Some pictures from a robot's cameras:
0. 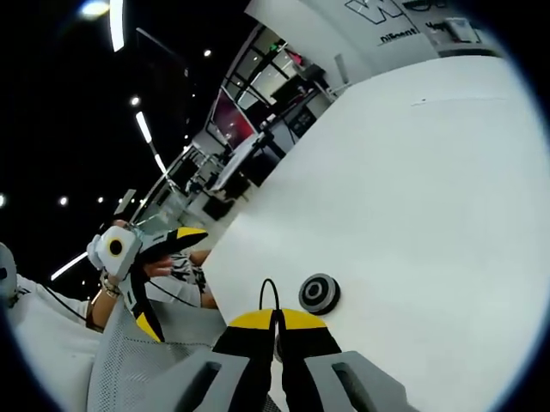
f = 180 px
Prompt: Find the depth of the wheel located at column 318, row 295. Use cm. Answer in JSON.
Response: {"answer_cm": 16.6}

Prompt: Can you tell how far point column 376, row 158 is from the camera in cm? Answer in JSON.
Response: {"answer_cm": 26.4}

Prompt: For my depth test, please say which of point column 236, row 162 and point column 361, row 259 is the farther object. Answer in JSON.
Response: {"answer": "point column 236, row 162"}

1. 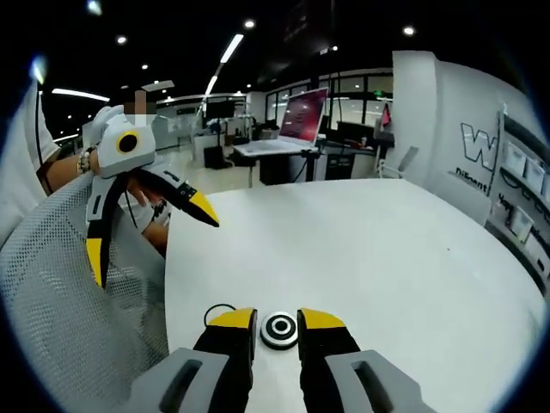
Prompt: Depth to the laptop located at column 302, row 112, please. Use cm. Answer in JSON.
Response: {"answer_cm": 61.0}

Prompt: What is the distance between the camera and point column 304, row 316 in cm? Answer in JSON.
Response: {"answer_cm": 9.2}

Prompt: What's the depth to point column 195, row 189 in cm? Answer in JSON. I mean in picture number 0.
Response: {"answer_cm": 298.1}

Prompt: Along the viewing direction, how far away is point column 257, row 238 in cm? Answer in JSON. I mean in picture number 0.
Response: {"answer_cm": 37.3}

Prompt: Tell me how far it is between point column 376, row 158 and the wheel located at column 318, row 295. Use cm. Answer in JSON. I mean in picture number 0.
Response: {"answer_cm": 24.1}

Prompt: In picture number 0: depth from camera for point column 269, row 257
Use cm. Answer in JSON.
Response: {"answer_cm": 30.2}

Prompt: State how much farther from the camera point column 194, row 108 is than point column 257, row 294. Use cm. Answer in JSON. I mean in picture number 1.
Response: {"answer_cm": 328.6}

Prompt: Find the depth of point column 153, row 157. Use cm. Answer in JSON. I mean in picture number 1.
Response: {"answer_cm": 17.8}

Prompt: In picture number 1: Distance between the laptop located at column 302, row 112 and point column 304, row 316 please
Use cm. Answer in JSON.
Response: {"answer_cm": 70.1}

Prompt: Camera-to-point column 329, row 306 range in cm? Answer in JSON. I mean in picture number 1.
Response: {"answer_cm": 20.7}

